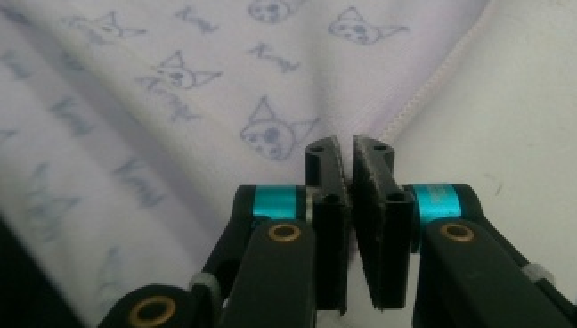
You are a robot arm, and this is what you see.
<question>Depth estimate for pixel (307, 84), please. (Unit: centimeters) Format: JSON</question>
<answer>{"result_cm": 15.9}</answer>
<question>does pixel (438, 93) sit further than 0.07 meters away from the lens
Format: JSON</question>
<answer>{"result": true}</answer>
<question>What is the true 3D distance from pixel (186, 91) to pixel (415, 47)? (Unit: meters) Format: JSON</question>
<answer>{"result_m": 0.099}</answer>
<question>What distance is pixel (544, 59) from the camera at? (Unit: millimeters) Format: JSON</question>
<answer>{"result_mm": 149}</answer>
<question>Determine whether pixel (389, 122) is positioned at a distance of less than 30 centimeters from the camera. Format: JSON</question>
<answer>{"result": true}</answer>
